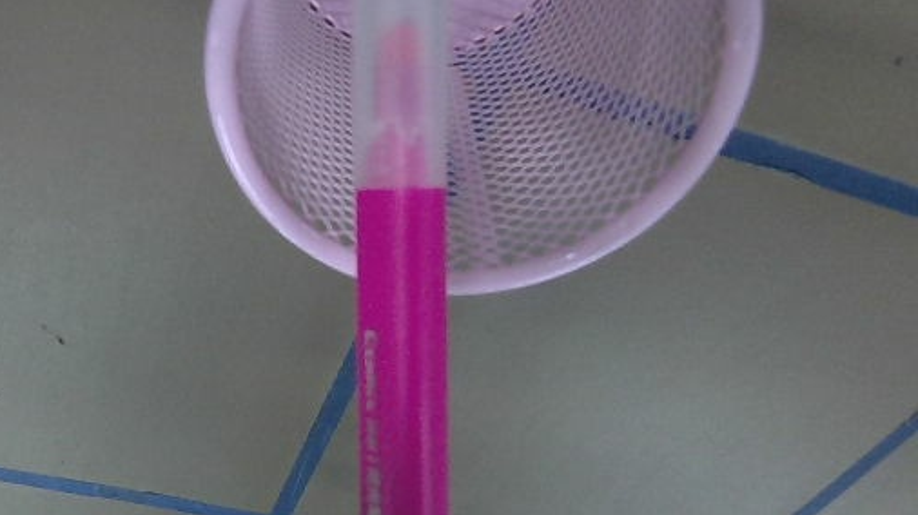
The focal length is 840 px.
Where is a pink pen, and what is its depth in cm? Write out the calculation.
Pixel: (400, 6)
Edge pixels: (358, 340), (445, 339)
Span in the image = √((445 − 358)² + (340 − 339)²) = 87 px
Actual span ≈ 1.5 cm
Depth = focal length × actual span / span in the image = 840 × 1.5 / 87 = 14.5 cm
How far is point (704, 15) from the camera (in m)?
0.142
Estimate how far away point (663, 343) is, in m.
0.312
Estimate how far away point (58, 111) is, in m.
0.246
